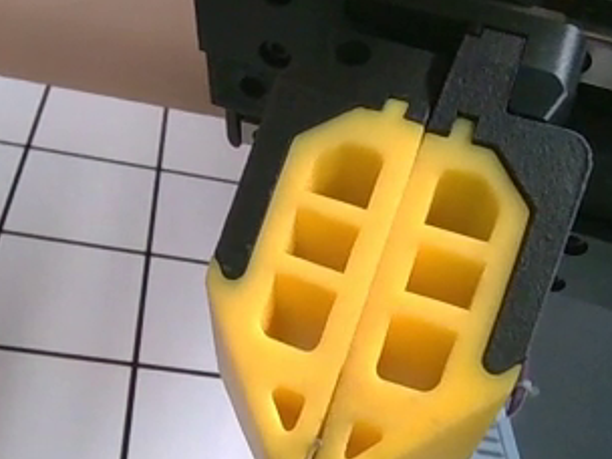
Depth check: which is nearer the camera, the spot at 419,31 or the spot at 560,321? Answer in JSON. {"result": "spot at 419,31"}
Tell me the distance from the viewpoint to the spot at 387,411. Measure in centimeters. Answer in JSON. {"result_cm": 11.9}
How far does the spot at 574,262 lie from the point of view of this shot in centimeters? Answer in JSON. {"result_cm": 17.3}
